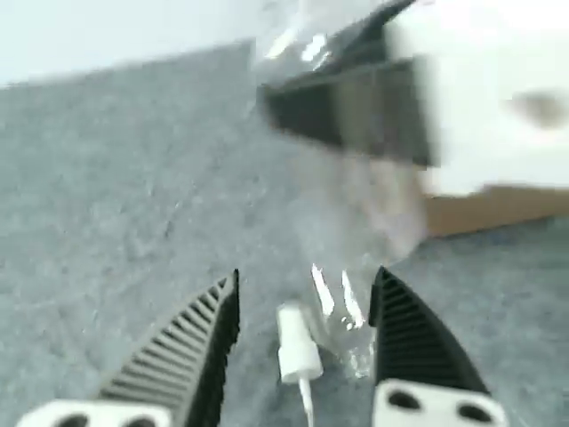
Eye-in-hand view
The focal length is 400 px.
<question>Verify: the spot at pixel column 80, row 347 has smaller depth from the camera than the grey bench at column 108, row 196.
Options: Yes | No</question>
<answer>Yes</answer>
